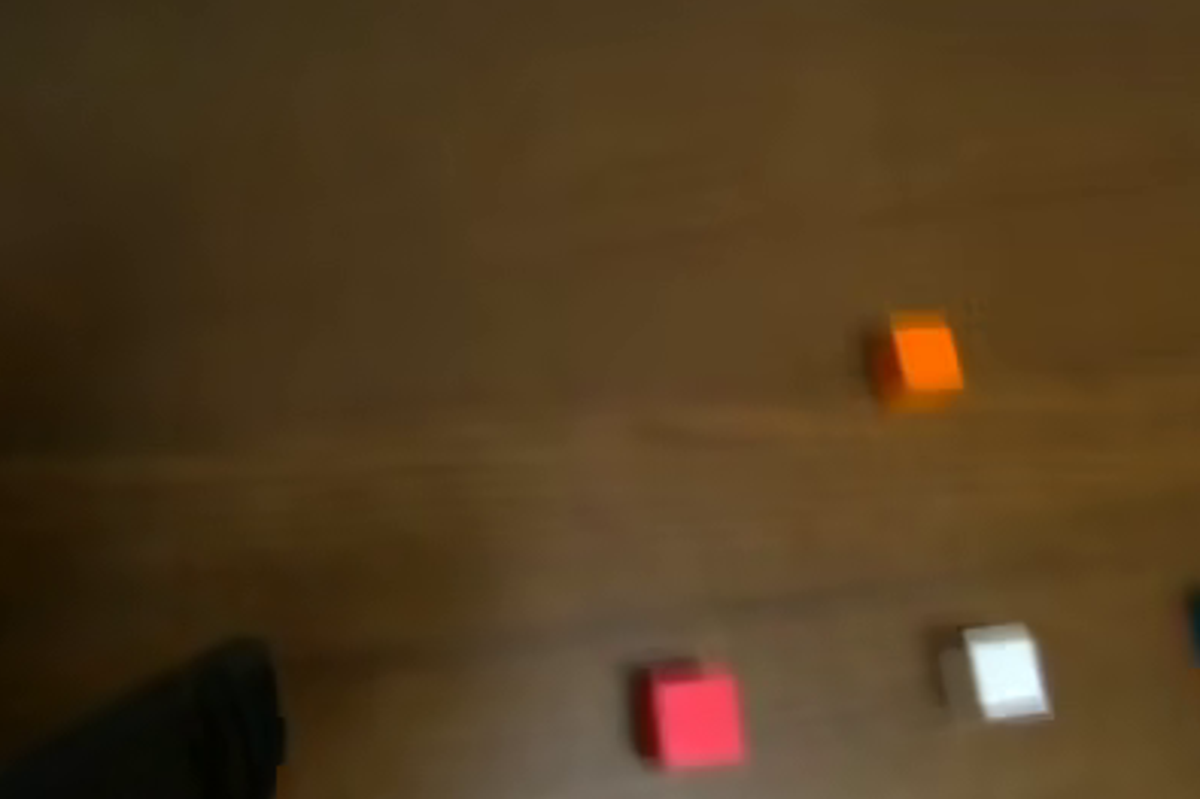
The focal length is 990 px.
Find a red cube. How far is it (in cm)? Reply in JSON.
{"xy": [691, 706], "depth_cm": 31.0}
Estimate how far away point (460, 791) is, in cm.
30.0
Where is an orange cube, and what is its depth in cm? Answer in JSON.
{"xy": [915, 360], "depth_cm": 38.7}
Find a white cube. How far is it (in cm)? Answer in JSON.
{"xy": [1010, 685], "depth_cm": 34.4}
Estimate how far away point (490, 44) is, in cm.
41.0
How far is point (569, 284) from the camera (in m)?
0.380
